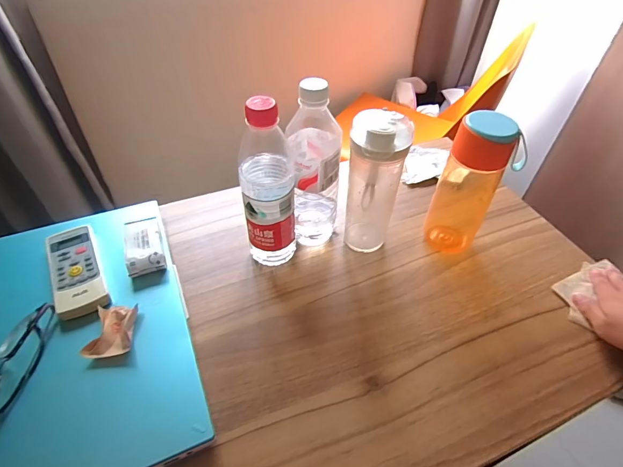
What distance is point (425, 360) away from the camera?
1.394 ft

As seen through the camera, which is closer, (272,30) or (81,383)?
(81,383)

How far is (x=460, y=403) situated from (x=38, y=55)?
117.7 centimetres

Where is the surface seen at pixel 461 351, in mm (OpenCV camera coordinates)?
(175, 138, 435)

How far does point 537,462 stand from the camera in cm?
100.4

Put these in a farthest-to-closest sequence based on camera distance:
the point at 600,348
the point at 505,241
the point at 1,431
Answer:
the point at 505,241 > the point at 600,348 > the point at 1,431

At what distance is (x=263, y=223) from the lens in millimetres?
442

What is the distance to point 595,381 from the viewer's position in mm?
409

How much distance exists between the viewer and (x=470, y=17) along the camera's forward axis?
1.39m

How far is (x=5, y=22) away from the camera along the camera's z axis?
830mm

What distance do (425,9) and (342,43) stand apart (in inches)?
13.76

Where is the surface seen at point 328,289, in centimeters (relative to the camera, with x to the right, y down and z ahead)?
(2.2, 7.4, 48.9)

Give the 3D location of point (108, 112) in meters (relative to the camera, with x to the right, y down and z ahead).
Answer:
(-0.624, -0.372, 1.143)

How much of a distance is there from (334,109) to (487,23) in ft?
2.15

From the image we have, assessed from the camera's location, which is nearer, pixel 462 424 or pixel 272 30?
pixel 462 424

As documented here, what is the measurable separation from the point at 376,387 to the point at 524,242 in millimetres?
325

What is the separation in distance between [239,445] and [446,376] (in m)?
0.23

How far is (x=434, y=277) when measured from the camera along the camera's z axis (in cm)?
49.9

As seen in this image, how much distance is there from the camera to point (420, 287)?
1.606 feet

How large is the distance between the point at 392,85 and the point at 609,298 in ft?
4.47

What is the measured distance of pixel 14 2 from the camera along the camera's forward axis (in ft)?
2.80

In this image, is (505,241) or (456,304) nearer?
(456,304)

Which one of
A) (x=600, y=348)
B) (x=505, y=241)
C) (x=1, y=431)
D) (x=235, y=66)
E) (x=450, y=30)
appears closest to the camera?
(x=1, y=431)
